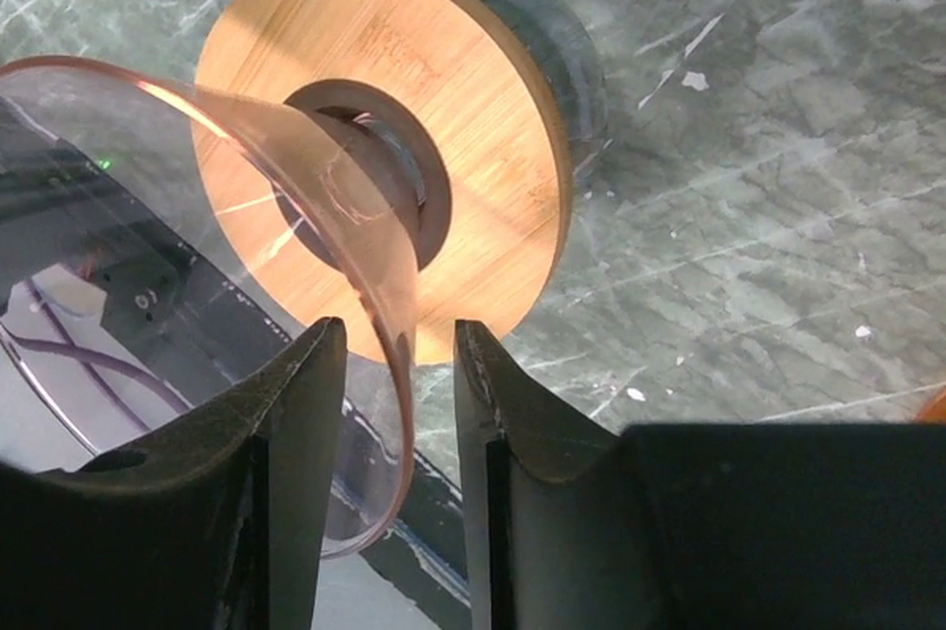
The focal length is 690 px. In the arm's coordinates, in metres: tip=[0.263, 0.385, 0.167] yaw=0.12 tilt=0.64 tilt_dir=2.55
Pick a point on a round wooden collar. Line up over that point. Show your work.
Round wooden collar: at (350, 18)
Spot straight below the gripper: (486, 250)
Offset right in the picture ≈ -0.039 m
Offset up in the picture ≈ 0.057 m
Picture right, in the arm's axes = (cos(yaw), sin(yaw)) = (cos(0.12), sin(0.12)) = (0.993, 0.120)
Picture up, in the arm's axes = (-sin(yaw), cos(yaw)) = (-0.120, 0.993)
Move = offset right × picture right + offset up × picture up = -0.039 × (0.993, 0.120) + 0.057 × (-0.120, 0.993) = (-0.046, 0.052) m
Goal = tip + move = (0.263, 0.385) + (-0.046, 0.052) = (0.217, 0.437) m
Distance to move = √((-0.046)² + 0.052²) = 0.069 m
Lined up before moving (within 0.02 m)? 0.069 ≥ 0.02, so no
